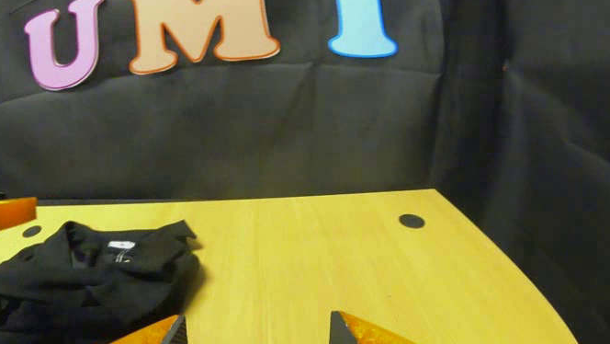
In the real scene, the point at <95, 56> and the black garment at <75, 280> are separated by 24.5 inches, point to point.
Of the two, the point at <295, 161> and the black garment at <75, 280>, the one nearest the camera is the black garment at <75, 280>.
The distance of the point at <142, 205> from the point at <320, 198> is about 16.6 inches.
